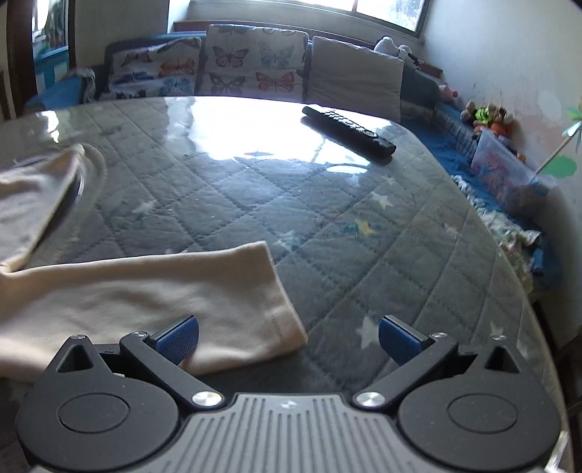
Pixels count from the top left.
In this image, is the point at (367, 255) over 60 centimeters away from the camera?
No.

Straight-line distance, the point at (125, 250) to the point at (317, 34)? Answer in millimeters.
2318 millimeters.

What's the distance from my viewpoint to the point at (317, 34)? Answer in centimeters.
181 centimeters.

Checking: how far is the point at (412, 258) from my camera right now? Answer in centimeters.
24 centimeters.

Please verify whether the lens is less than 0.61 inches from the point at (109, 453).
No.

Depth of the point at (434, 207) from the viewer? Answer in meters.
0.31 meters.

